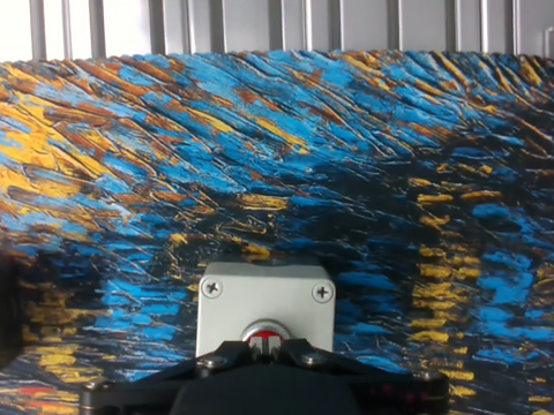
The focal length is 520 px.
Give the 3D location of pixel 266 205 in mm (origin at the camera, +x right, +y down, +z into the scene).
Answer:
(-8, -1, 359)

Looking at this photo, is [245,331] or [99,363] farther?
[99,363]

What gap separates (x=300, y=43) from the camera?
355 mm

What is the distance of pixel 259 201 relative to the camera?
359mm

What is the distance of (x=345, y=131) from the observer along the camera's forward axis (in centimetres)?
35.8

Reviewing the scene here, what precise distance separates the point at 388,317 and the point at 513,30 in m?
0.215

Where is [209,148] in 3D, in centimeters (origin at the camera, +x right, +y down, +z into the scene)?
(-4.6, -4.1, 35.6)

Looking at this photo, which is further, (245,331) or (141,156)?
(141,156)

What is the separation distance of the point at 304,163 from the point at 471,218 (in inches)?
4.82

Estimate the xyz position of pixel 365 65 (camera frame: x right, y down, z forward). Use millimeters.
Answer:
(60, -97, 354)

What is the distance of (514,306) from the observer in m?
0.369

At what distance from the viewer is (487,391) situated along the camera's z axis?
0.372m

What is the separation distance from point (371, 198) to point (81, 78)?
0.213m

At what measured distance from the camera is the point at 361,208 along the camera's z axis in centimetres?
36.1

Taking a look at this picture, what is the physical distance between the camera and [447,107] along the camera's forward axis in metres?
0.359

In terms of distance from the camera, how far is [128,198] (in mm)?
357

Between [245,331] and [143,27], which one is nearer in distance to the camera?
[245,331]

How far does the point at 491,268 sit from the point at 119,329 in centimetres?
26.2

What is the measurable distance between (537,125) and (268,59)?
19.0 cm

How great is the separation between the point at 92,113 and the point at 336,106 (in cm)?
16.5

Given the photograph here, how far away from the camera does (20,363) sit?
0.363 m
